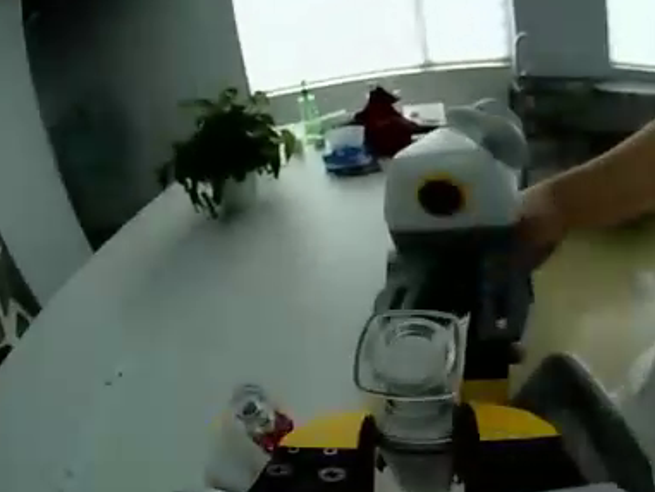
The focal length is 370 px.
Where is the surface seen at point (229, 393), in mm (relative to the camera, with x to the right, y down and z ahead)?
(-153, 213, 497)

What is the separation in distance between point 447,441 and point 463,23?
2431 millimetres

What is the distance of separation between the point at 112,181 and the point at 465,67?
311.7 centimetres

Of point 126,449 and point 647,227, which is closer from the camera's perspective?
point 126,449

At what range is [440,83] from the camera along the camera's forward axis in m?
2.065

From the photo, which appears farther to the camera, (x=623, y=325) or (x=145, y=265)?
(x=623, y=325)

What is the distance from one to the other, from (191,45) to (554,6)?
2.471 m

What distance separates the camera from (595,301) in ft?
4.386

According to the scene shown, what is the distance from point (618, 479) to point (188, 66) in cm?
294.5

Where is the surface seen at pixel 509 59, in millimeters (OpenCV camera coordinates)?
(1101, -1204, 1886)

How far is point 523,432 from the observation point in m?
0.073

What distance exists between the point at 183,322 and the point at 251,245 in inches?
10.53

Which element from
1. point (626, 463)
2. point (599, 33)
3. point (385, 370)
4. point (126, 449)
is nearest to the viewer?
point (385, 370)

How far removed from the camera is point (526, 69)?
5.948 ft

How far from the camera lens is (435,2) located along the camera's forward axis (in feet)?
6.036

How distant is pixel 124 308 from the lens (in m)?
0.771

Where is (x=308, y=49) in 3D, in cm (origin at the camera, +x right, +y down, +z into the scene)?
(-18.1, -130.8, 220.5)

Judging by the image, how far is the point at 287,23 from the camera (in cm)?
212.5

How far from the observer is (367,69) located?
7.255 feet

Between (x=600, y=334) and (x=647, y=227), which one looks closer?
(x=600, y=334)

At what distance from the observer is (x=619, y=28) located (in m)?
1.496

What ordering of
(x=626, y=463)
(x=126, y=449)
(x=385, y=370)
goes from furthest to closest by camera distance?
(x=126, y=449) > (x=626, y=463) > (x=385, y=370)

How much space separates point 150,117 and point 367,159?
2.343 metres
